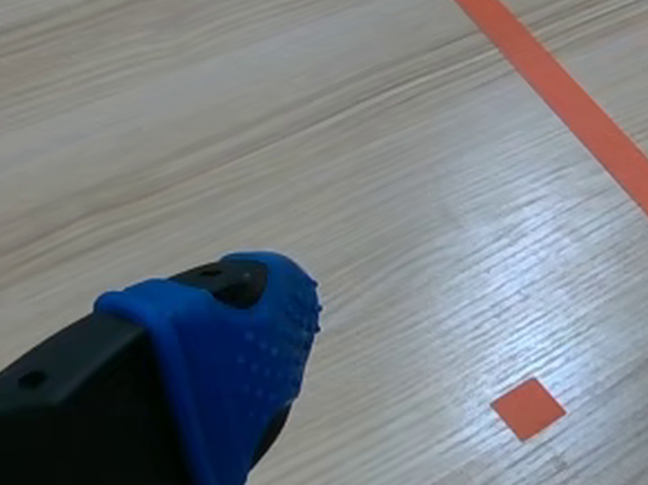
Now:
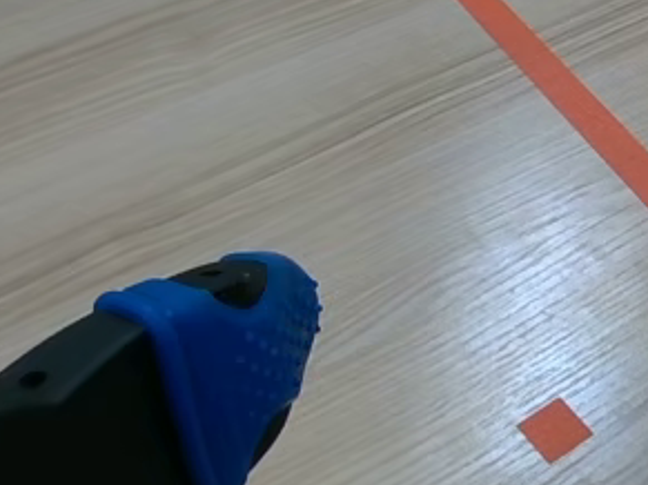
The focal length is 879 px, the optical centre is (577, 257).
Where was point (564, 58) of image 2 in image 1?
[545, 43]
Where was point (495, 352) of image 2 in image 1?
[470, 331]
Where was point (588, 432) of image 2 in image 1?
[562, 411]
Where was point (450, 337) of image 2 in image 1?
[426, 315]
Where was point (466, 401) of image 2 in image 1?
[440, 379]
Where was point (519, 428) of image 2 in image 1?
[493, 406]
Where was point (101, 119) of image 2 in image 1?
[78, 94]
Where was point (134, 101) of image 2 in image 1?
[112, 77]
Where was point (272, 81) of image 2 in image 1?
[252, 60]
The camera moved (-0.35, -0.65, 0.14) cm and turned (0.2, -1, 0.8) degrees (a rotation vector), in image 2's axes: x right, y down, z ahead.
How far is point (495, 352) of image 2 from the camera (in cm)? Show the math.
In image 1: (470, 331)
Lens distortion: small
With the camera's turn undone = (470, 331) rotated by (-0.2, 1, -0.8) degrees = (487, 335)
Disparity in y = 335 - 352 = -17 px
Pixels from centre = 335 - 257 = 78 px
Depth = (focal length · move down - pixels from centre · move ahead) / disparity = (879 · (-0.65) - 78 · 0.14) / (-17) = (-571.35 - 10.92) / (-17) = -582.27 / (-17) = 34.3 cm
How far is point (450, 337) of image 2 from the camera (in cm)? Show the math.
In image 1: (426, 315)
Lens distortion: small
With the camera's turn undone = (426, 315) rotated by (-0.2, 1, -0.8) degrees = (443, 320)
Disparity in y = 320 - 337 = -17 px
Pixels from centre = 320 - 257 = 63 px
Depth = (focal length · move down - pixels from centre · move ahead) / disparity = (879 · (-0.65) - 63 · 0.14) / (-17) = (-571.35 - 8.82) / (-17) = -580.17 / (-17) = 34.1 cm
